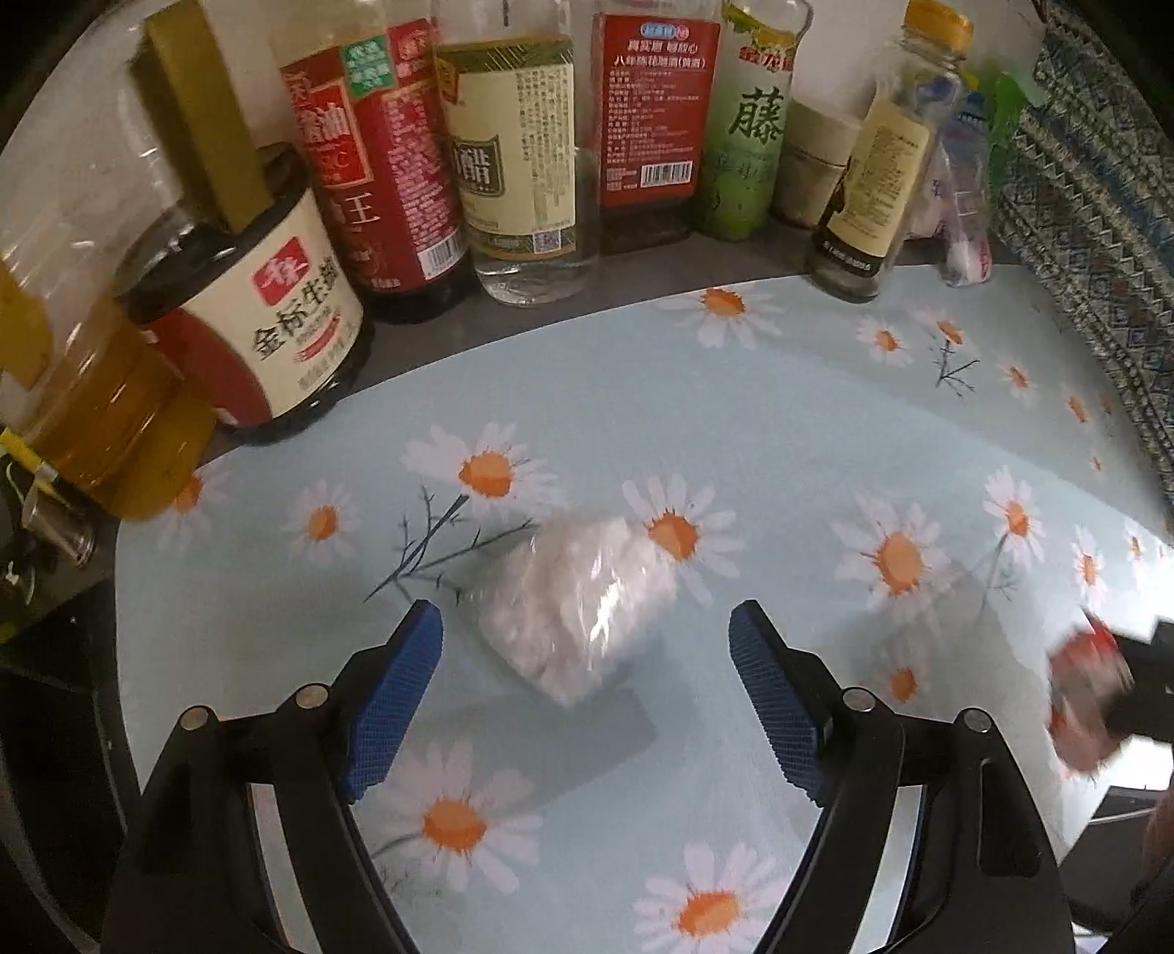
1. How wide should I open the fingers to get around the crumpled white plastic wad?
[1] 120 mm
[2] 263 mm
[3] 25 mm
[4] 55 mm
4
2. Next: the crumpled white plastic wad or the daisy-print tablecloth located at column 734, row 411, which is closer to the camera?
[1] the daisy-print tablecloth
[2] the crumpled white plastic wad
2
